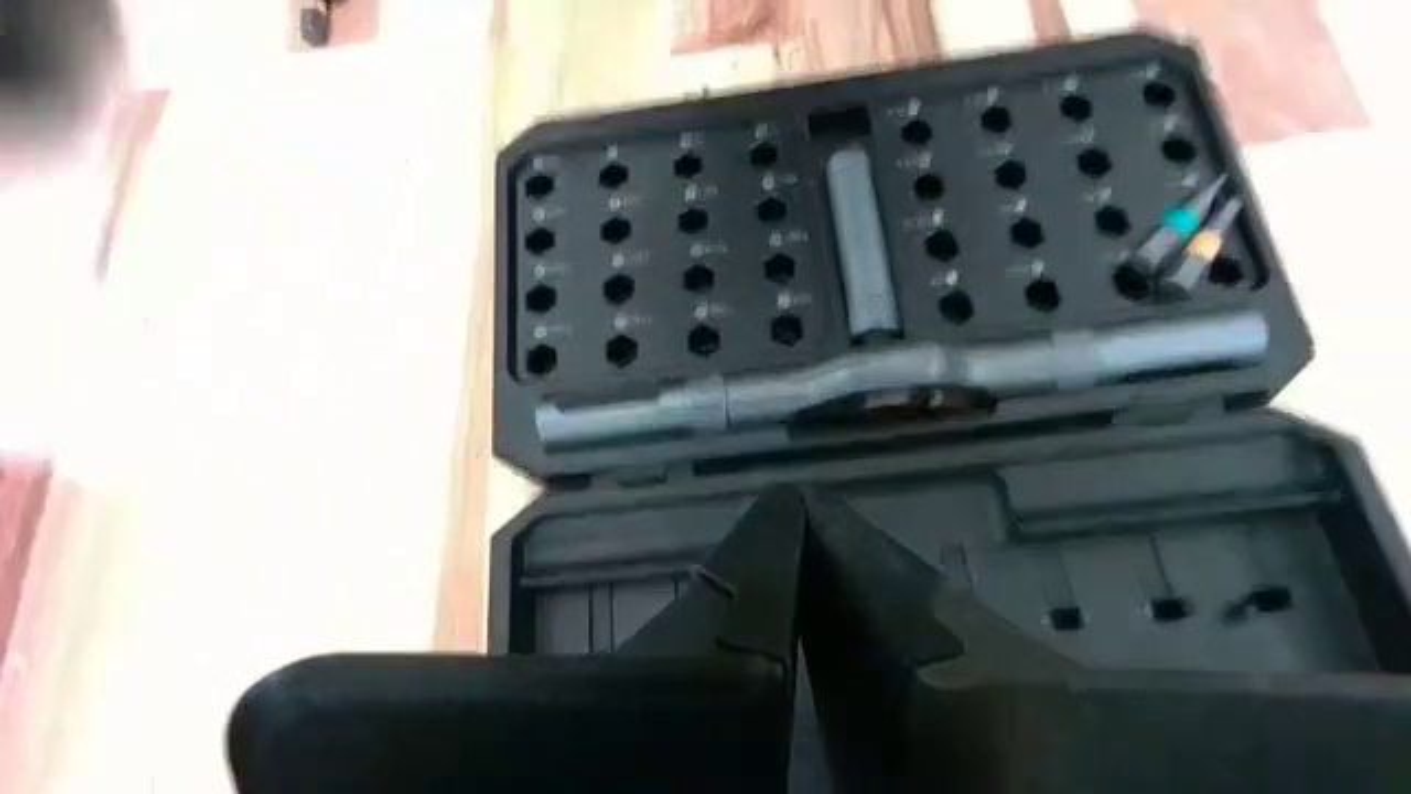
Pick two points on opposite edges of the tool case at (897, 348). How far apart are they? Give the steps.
Physical size ≈ 17.1 cm
Edges: (496, 342), (1310, 355)
Size in the image = sqrt((1310 - 496)^2 + (355 - 342)^2) = 814 px
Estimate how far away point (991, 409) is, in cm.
14.7
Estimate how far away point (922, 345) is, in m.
0.148
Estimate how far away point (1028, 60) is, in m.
0.173
